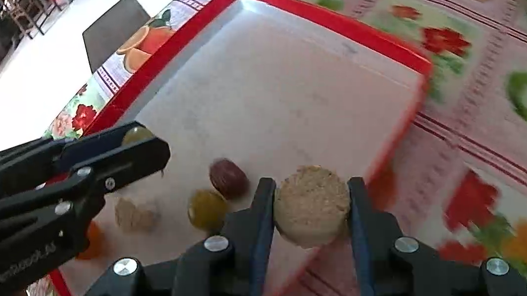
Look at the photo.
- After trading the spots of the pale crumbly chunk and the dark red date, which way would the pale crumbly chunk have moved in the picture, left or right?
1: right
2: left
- 1: right
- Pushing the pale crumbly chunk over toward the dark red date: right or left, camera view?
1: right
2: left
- 1: right
